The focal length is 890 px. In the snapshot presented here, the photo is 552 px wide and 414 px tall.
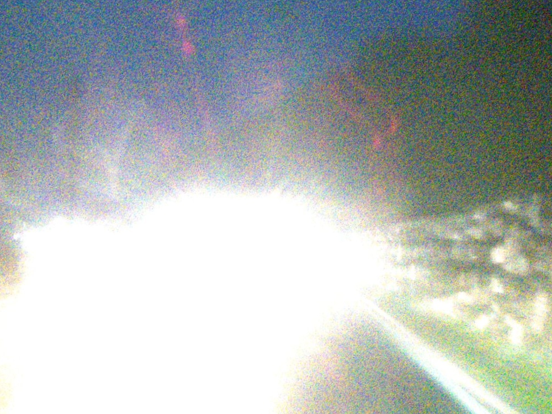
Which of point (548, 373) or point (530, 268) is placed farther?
point (530, 268)

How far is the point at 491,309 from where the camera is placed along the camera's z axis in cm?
1439

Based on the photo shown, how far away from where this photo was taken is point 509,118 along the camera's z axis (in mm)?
31513

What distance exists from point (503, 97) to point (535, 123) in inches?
137

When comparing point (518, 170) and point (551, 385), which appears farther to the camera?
point (518, 170)

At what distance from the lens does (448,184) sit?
45795 millimetres

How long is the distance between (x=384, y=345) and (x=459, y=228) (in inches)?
216

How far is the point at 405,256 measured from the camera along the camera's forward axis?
91.1 feet

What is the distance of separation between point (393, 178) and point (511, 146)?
21490mm

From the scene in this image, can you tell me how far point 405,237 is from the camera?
28488mm

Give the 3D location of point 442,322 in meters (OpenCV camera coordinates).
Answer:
(3.21, 2.12, 16.88)

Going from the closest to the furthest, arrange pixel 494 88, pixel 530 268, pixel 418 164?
pixel 530 268
pixel 494 88
pixel 418 164

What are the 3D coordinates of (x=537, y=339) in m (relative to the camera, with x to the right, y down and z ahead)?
(3.44, 1.65, 11.46)

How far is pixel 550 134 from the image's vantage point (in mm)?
26451

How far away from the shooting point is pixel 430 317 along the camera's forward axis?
18349 millimetres

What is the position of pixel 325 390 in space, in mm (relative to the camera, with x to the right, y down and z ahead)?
(540, 1911, 9665)

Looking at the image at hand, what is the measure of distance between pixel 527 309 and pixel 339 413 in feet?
15.2

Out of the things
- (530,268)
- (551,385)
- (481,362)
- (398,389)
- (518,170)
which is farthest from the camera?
(518,170)

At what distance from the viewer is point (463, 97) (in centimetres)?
3761

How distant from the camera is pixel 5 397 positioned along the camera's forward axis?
9508 mm

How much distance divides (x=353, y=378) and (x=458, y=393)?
147 centimetres

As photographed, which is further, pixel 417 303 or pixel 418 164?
pixel 418 164

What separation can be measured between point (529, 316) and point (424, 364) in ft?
5.24
